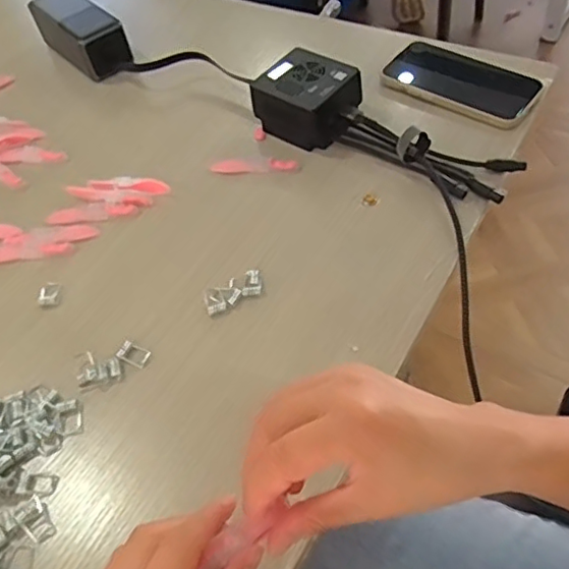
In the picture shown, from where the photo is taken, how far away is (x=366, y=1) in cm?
201.3

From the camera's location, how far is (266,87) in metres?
0.534

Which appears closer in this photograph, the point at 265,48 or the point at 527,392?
the point at 265,48

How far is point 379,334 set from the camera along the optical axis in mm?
420

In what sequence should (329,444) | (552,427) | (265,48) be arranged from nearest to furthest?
(329,444)
(552,427)
(265,48)

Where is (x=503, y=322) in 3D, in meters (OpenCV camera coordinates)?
(0.470, 0.081, 1.275)

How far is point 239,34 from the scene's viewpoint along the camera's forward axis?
74.1cm

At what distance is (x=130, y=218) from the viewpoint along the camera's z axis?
51.7cm

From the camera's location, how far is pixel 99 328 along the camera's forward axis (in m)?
0.450

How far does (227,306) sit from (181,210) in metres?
0.116

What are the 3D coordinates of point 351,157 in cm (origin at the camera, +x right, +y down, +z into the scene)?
(6.0, -11.3, 53.2)

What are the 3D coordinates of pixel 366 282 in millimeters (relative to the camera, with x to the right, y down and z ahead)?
(63, -2, 457)

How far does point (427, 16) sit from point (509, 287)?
3.271ft

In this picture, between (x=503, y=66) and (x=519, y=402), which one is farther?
(x=519, y=402)

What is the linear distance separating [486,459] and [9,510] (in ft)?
0.931

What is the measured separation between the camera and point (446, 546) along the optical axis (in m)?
0.395

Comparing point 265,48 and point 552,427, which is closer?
point 552,427

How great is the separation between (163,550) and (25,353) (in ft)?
0.810

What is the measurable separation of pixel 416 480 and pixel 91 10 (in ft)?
1.963

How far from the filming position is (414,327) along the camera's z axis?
420 mm

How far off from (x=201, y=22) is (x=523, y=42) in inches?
56.29

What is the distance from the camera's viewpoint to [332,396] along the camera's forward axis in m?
0.264

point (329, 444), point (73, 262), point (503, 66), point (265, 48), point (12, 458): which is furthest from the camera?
point (265, 48)
